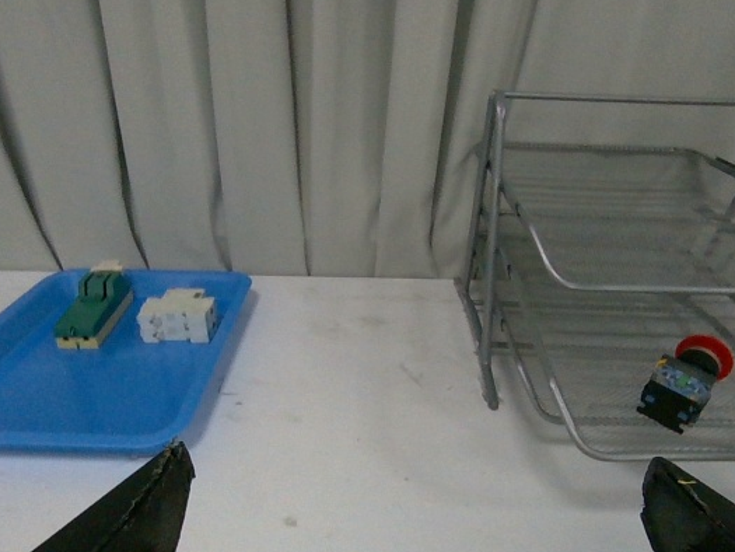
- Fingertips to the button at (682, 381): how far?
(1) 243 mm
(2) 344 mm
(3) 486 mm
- 2
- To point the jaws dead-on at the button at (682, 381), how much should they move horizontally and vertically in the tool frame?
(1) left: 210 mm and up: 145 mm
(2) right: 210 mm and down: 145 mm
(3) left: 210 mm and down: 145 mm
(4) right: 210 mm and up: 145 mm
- 2
